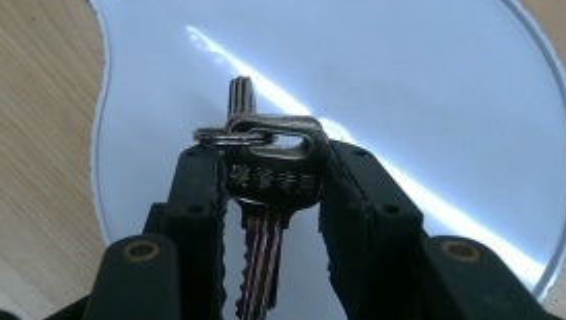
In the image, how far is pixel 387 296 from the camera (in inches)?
3.19

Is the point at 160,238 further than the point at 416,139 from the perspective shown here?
No

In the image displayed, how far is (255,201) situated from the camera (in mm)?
110

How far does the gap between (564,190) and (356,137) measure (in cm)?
6.9

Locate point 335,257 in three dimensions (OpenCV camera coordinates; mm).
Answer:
(11, 20, 94)

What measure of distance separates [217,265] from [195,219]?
11 mm

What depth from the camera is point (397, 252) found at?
0.078m

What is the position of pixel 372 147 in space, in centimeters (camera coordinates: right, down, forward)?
(3.1, -0.4, 16.2)

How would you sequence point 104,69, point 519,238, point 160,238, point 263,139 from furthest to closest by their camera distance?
point 104,69 → point 519,238 → point 263,139 → point 160,238

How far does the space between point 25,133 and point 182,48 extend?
7.6 cm

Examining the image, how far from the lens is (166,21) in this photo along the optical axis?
0.549 ft

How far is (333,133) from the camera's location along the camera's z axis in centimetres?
16.3

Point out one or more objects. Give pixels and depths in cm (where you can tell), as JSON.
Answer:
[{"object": "white stand", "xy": [438, 58], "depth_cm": 16.4}, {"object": "ring", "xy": [263, 129]}]

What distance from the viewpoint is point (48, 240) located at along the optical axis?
0.171 m

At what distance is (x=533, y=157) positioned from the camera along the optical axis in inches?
6.28

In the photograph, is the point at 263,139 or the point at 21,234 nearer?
the point at 263,139

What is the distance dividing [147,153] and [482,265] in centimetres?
12.3

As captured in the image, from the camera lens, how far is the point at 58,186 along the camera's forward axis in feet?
0.569
